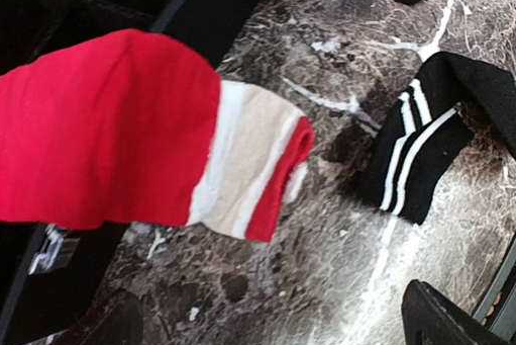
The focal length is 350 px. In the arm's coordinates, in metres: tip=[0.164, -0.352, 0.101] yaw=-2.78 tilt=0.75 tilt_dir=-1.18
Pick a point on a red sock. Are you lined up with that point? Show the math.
Red sock: at (92, 134)
Where the gripper would land if lowered straight down: (277, 277)
Gap right in the picture ≈ -0.063 m
Gap up in the picture ≈ 0.055 m
Picture right, in the arm's axes = (cos(yaw), sin(yaw)) = (cos(-2.78), sin(-2.78)) = (-0.935, -0.354)
Picture up, in the arm's axes = (-sin(yaw), cos(yaw)) = (0.354, -0.935)
Move = gap right · picture right + gap up · picture up = -0.063 · (-0.935, -0.354) + 0.055 · (0.354, -0.935) = (0.078, -0.029) m
Goal = tip + move = (0.164, -0.352) + (0.078, -0.029) = (0.242, -0.381) m
Length of the move = √(0.078² + (-0.029)²) = 0.083 m
Lined up (within 0.02 m)? 0.083 ≥ 0.02, so no
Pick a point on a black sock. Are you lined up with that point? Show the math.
Black sock: at (435, 134)
Where the gripper would land if lowered straight down: (277, 277)
Gap right in the picture ≈ 0.096 m
Gap up in the picture ≈ 0.076 m
Picture right, in the arm's axes = (cos(yaw), sin(yaw)) = (cos(-2.78), sin(-2.78)) = (-0.935, -0.354)
Picture up, in the arm's axes = (-sin(yaw), cos(yaw)) = (0.354, -0.935)
Move = gap right · picture right + gap up · picture up = 0.096 · (-0.935, -0.354) + 0.076 · (0.354, -0.935) = (-0.063, -0.105) m
Goal = tip + move = (0.164, -0.352) + (-0.063, -0.105) = (0.101, -0.457) m
Length of the move = √((-0.063)² + (-0.105)²) = 0.122 m
Lined up (within 0.02 m)? 0.122 ≥ 0.02, so no
